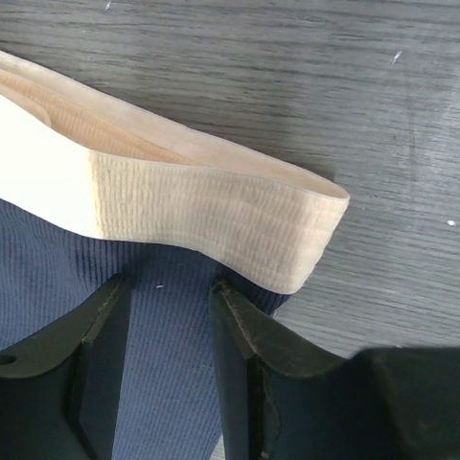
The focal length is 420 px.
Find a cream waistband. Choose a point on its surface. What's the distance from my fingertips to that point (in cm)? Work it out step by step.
Where the fingertips would meet: pixel (166, 285), depth ≈ 14.9 cm
Cream waistband: pixel (1, 126), depth ≈ 11.8 cm
Ahead = object depth − fingertip depth = 11.8 − 14.9 = -3.1 cm
Right of the fingertips ≈ -4.7 cm
Down from the fingertips ≈ -4.9 cm
Straight-line distance = √(ahead² + right² + down²) = √((-3.1)² + (-4.7)² + (-4.9)²) = 7.5 cm
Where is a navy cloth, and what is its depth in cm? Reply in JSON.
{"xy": [6, 270], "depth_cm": 16.0}
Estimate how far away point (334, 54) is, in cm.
10.9
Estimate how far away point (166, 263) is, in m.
0.141
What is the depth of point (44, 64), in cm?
13.0
